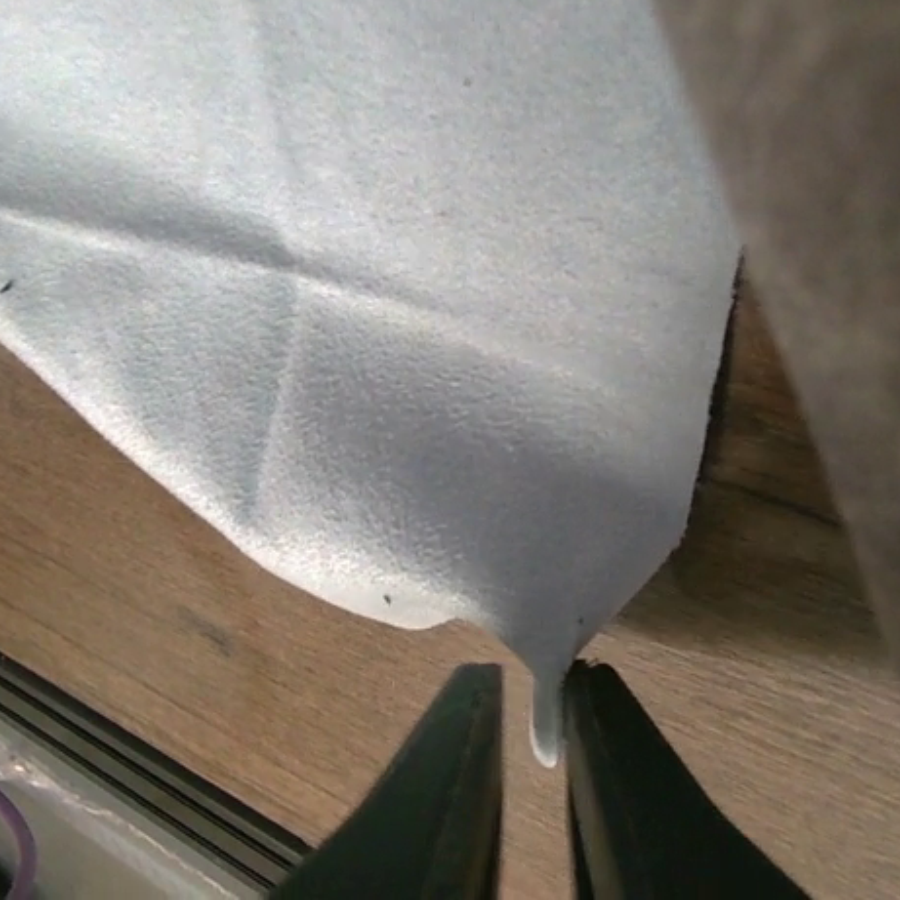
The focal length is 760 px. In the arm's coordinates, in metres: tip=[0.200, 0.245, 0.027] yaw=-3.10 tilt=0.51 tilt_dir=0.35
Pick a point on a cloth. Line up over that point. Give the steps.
Cloth: at (366, 245)
Where the gripper would land: (549, 681)
Error right in the image ≈ -0.030 m
Error up in the image ≈ 0.050 m
Image right, in the arm's axes = (cos(yaw), sin(yaw)) = (cos(-3.10), sin(-3.10)) = (-0.999, -0.042)
Image up, in the arm's axes = (-sin(yaw), cos(yaw)) = (0.042, -0.999)
Move = error right * image right + error up * image up = -0.030 * (-0.999, -0.042) + 0.050 * (0.042, -0.999) = (0.032, -0.049) m
New position = tip + move = (0.200, 0.245) + (0.032, -0.049) = (0.232, 0.196) m
Distance to move = sqrt(0.032^2 + (-0.049)^2) = 0.059 m
Lined up already (within 0.02 m)? 0.059 >= 0.02, so no
